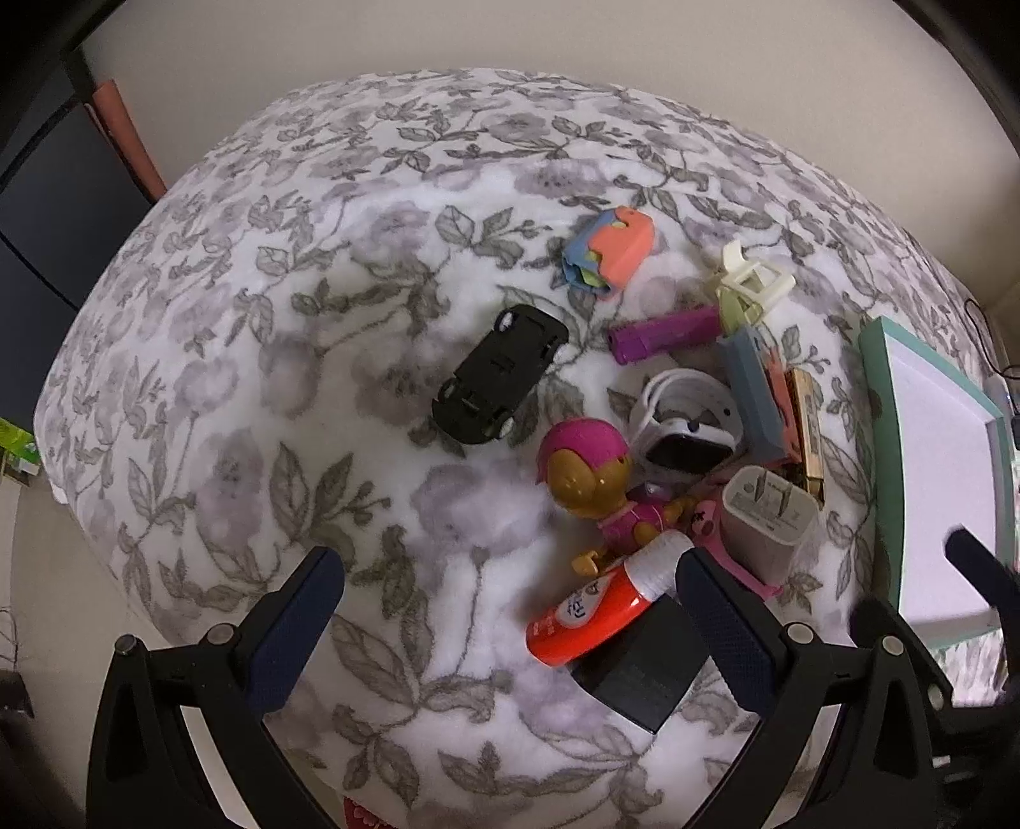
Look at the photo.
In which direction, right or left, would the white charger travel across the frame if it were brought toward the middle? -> Left
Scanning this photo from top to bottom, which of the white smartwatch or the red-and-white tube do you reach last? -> The red-and-white tube
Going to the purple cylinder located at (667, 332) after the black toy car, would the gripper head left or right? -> Right
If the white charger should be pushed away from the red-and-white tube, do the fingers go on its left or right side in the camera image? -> Left
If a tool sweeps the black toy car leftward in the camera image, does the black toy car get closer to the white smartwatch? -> No
